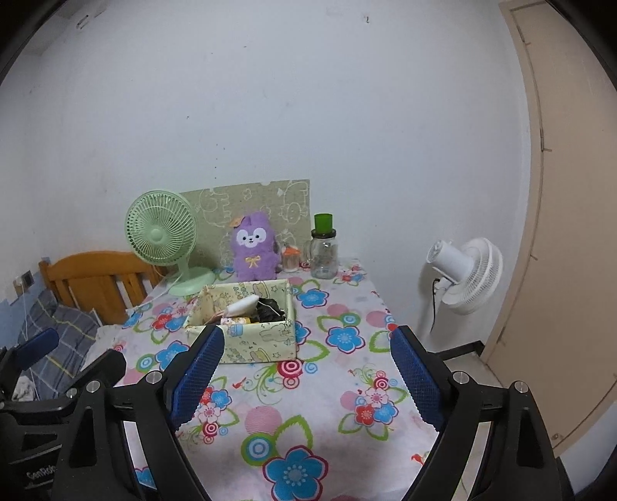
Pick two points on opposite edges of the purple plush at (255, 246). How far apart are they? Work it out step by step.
Physical size ≈ 13.0 cm
Opposite edges: (232, 250), (274, 244)
Size in the image = sqrt((274 - 232)^2 + (250 - 244)^2) = 42 px
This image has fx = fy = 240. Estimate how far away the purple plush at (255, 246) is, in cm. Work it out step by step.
Distance from the camera = focal length * physical size / size in the image = 240 * 13.0 / 42 = 74.3 cm
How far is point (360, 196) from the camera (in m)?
0.758
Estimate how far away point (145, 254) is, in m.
0.547
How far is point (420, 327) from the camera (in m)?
1.024
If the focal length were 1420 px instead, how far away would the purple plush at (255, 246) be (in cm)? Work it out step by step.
Distance from the camera = focal length * physical size / size in the image = 1420 * 13.0 / 42 = 439.5 cm
